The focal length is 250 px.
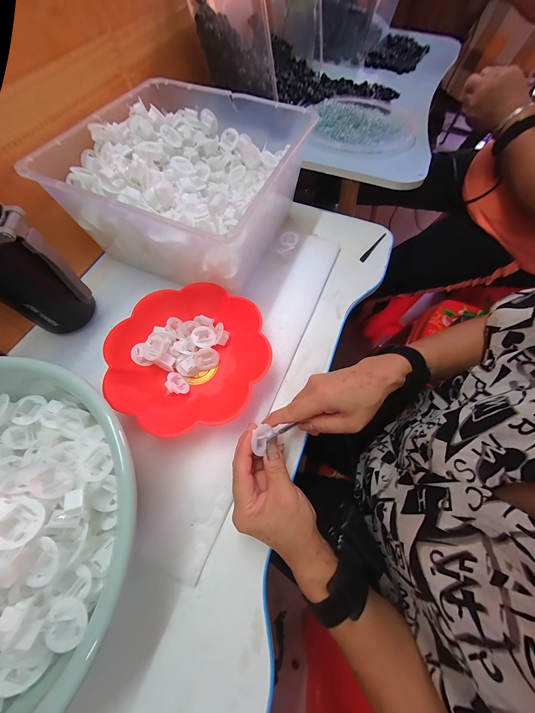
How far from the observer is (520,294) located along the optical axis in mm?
258

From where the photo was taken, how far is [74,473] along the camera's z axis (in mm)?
232

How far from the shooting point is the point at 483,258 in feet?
2.088

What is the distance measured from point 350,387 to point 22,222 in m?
0.378

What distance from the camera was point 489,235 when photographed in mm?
583

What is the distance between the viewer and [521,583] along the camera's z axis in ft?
0.501

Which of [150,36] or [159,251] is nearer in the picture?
[159,251]

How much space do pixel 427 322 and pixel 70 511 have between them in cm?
76.3

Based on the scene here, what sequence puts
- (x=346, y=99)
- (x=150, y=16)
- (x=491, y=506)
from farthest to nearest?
(x=346, y=99)
(x=150, y=16)
(x=491, y=506)

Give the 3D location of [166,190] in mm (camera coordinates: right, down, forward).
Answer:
(-130, -212, 318)

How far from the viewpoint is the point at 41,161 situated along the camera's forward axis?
31.3 centimetres

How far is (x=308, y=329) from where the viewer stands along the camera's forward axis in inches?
15.10

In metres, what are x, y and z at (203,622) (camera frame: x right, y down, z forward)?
(-0.064, 0.266, 0.247)

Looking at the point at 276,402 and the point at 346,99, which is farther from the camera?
the point at 346,99

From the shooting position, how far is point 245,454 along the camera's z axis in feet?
0.822

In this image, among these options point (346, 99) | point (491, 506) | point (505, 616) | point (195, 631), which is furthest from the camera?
point (346, 99)

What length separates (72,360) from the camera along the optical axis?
0.350 meters

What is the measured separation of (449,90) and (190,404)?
187.4cm

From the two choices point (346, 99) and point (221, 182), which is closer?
point (221, 182)

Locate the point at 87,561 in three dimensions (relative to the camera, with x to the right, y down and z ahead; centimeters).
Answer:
(-15.6, 17.8, 21.5)

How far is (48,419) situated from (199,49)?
25.18 inches

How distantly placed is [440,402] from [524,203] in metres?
0.540

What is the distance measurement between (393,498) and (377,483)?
0.100ft
